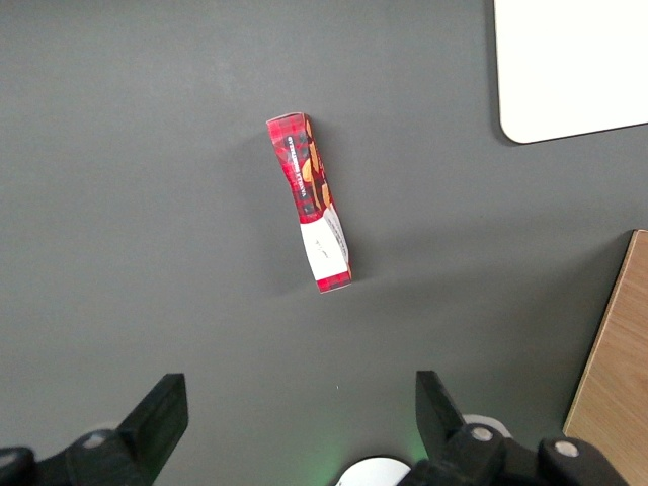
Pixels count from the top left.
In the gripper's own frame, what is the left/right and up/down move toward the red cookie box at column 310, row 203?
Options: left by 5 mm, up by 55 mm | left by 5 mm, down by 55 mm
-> left by 5 mm, up by 55 mm
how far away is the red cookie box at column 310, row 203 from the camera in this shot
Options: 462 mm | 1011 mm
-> 462 mm
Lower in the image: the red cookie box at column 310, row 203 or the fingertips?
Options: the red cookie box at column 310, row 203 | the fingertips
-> the fingertips
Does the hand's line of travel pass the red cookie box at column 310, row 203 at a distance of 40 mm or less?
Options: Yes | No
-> No
